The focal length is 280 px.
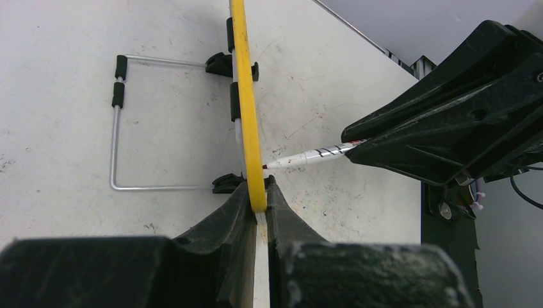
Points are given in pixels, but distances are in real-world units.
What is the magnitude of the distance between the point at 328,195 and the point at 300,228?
29.3cm

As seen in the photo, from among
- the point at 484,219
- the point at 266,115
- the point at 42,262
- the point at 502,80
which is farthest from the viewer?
the point at 484,219

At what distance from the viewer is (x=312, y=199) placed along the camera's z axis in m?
0.358

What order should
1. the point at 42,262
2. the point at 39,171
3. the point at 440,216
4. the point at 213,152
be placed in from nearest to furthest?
the point at 42,262 < the point at 39,171 < the point at 213,152 < the point at 440,216

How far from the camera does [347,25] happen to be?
1.902ft

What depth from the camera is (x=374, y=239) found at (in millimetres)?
380

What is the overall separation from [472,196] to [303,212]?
0.382 metres

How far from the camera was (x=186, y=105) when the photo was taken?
1.068 ft

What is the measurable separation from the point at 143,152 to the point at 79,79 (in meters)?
0.099

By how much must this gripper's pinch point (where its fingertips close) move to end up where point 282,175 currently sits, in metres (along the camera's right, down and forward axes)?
(0.021, 0.006, 0.201)

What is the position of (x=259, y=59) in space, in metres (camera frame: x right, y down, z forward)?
(-0.016, -0.145, 0.408)

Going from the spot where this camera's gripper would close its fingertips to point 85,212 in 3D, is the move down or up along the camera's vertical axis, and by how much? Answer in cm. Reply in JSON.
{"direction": "down", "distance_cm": 3.1}

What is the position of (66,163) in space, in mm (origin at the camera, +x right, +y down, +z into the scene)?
(-185, 5, 248)

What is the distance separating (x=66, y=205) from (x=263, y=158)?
20.5 cm

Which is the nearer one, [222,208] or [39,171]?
[222,208]

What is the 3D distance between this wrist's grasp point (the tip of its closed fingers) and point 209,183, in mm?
166

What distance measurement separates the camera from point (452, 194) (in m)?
0.494

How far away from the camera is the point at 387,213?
410mm

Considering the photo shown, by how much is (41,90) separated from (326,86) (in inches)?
14.63

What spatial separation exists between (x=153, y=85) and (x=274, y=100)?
15.8 centimetres

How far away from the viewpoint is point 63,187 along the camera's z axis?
0.789 ft

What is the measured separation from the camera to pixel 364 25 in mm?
621

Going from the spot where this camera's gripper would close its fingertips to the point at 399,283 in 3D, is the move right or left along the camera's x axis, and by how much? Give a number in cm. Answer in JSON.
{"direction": "right", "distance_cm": 2.0}

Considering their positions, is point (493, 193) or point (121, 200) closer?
point (121, 200)

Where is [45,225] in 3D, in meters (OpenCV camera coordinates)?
(-0.185, 0.056, 0.225)

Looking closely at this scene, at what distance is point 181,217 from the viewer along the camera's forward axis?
0.276 metres

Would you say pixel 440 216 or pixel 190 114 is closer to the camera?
pixel 190 114
